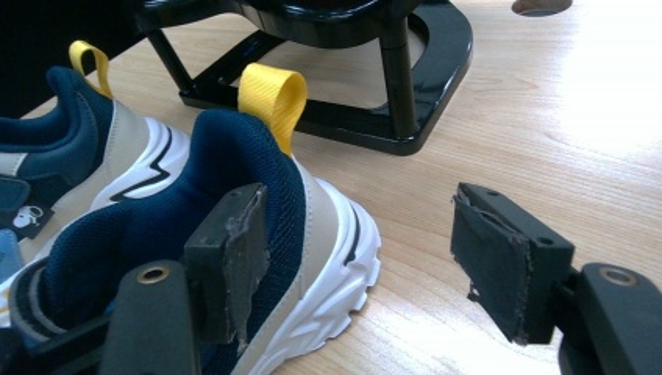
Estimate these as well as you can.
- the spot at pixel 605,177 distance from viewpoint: 188 millimeters
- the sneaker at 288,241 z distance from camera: 123 millimeters
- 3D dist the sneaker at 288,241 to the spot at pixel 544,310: 80 millimeters
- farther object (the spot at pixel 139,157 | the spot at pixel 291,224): the spot at pixel 139,157
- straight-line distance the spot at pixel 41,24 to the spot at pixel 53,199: 530 millimeters
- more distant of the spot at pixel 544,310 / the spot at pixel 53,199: the spot at pixel 53,199
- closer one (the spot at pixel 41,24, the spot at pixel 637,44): the spot at pixel 637,44
